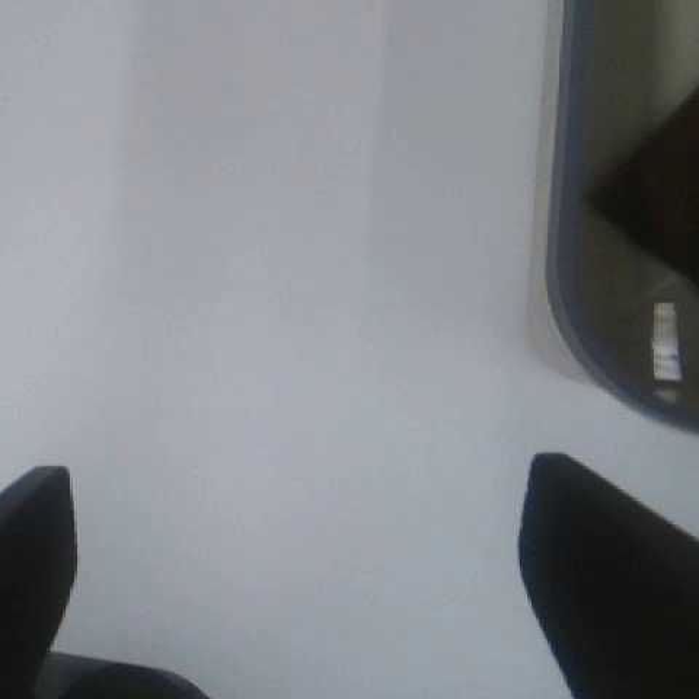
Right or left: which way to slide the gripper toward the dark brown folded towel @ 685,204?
It's right for the dark brown folded towel @ 685,204.
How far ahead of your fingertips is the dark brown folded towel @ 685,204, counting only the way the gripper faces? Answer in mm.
The dark brown folded towel @ 685,204 is 268 mm ahead.
